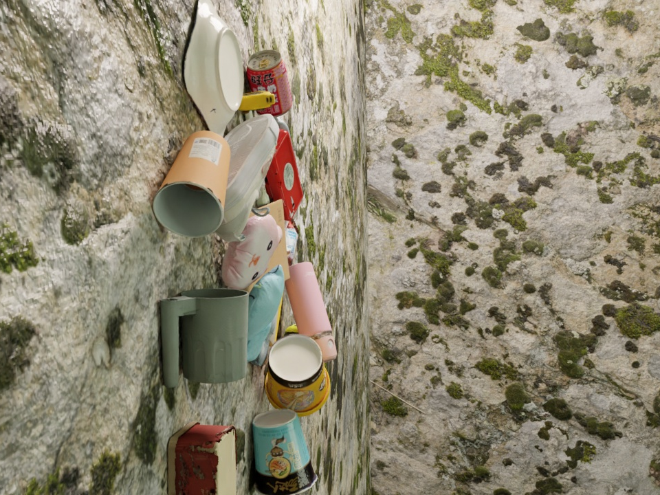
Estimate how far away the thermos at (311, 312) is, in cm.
124.3
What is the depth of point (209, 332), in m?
0.713
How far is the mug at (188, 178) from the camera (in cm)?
73.3
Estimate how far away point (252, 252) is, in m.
0.919
